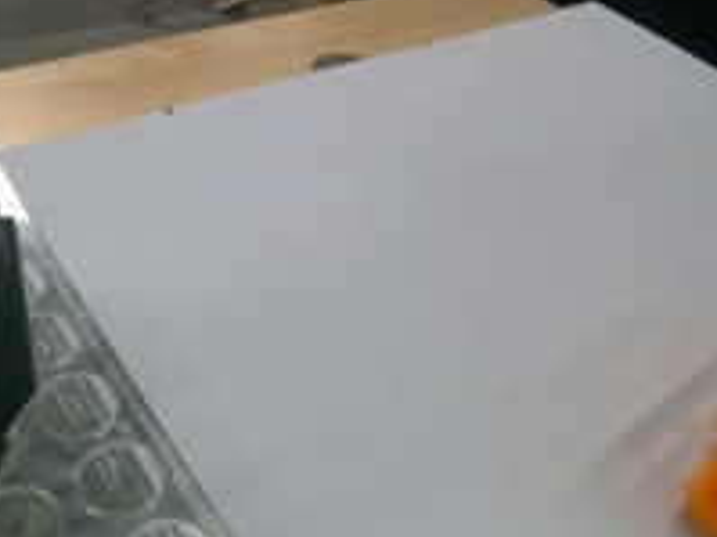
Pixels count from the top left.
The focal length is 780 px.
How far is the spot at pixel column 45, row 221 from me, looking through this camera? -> About 13.3 inches
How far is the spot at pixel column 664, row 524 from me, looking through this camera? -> About 11.4 inches
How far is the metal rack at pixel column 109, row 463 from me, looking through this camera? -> About 7.2 inches
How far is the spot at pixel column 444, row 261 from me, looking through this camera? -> About 14.6 inches
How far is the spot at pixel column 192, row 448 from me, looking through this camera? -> About 10.7 inches
